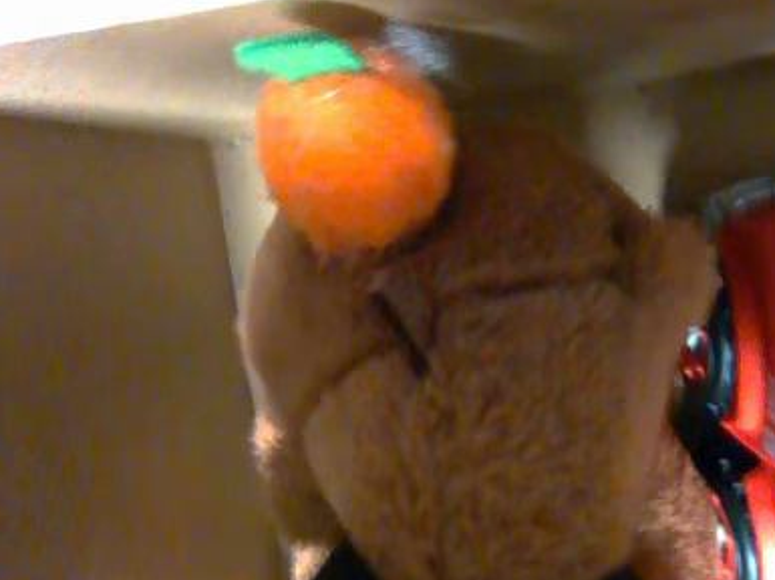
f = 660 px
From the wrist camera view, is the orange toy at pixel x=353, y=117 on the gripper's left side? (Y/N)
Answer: Y
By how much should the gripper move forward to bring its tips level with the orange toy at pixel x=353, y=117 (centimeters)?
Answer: Roughly 0.8 cm
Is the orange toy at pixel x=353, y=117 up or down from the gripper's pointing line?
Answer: Up
